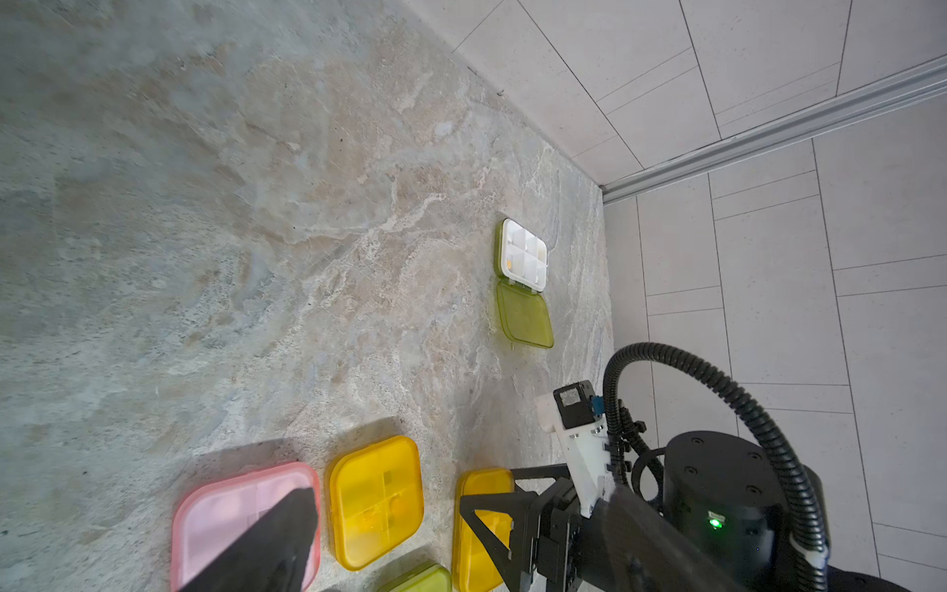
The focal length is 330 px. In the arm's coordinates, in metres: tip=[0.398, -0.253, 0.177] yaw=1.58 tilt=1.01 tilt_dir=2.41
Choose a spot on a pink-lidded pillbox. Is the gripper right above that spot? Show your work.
Pink-lidded pillbox: at (222, 508)
Where the gripper would land: (270, 439)
Error right in the picture ≈ -0.022 m
Error up in the picture ≈ -0.031 m
Picture right, in the arm's axes = (cos(yaw), sin(yaw)) = (cos(1.58), sin(1.58)) = (-0.009, 1.000)
Picture up, in the arm's axes = (-sin(yaw), cos(yaw)) = (-1.000, -0.009)
Move = error right · picture right + error up · picture up = -0.022 · (-0.009, 1.000) + (-0.031) · (-1.000, -0.009) = (0.031, -0.022) m
Goal = tip + move = (0.398, -0.253) + (0.031, -0.022) = (0.429, -0.275) m
Length of the move = √(0.031² + (-0.022)²) = 0.038 m
Lined up (within 0.02 m)? 0.038 ≥ 0.02, so no
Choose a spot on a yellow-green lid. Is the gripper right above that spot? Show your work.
Yellow-green lid: at (524, 313)
Where the gripper would land: (270, 439)
Error right in the picture ≈ 0.269 m
Error up in the picture ≈ 0.110 m
Picture right, in the arm's axes = (cos(yaw), sin(yaw)) = (cos(1.58), sin(1.58)) = (-0.009, 1.000)
Picture up, in the arm's axes = (-sin(yaw), cos(yaw)) = (-1.000, -0.009)
Move = error right · picture right + error up · picture up = 0.269 · (-0.009, 1.000) + 0.110 · (-1.000, -0.009) = (-0.112, 0.268) m
Goal = tip + move = (0.398, -0.253) + (-0.112, 0.268) = (0.286, 0.015) m
Length of the move = √((-0.112)² + 0.268²) = 0.290 m
Lined up (within 0.02 m)? 0.290 ≥ 0.02, so no
